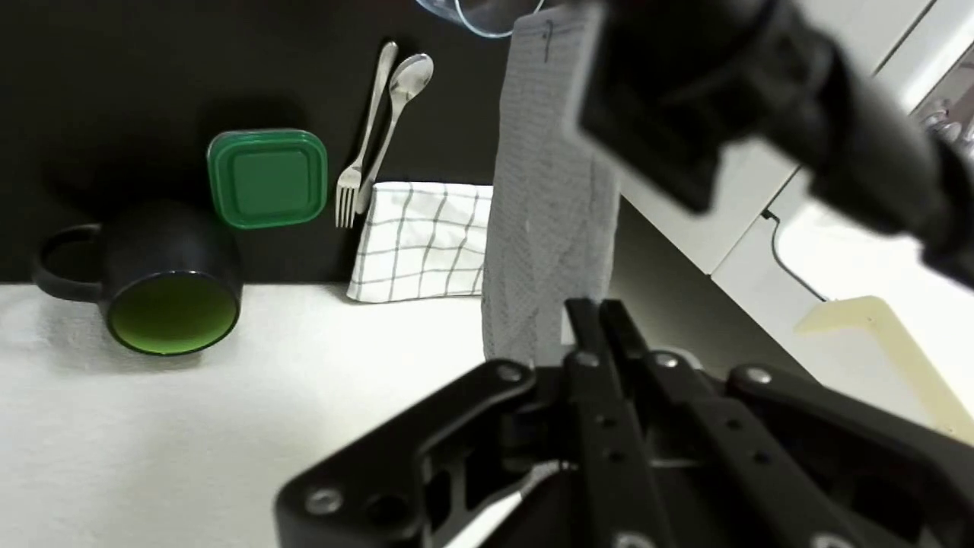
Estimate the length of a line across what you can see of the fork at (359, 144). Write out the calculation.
True size ≈ 18.4 cm
Edges: (338, 227), (387, 41)
Size in pixels = √((387 - 338)² + (227 - 41)²) = 192 px
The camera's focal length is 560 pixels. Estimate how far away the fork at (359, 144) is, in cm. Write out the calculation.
Depth = focal length × true size / size in pixels = 560 × 18.4 / 192 = 53.7 cm
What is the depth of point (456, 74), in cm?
50.6
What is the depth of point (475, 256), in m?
0.65
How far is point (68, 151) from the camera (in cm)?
40.6
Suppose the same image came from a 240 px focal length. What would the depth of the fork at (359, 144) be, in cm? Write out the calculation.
Depth = focal length × true size / size in pixels = 240 × 18.4 / 192 = 23.0 cm
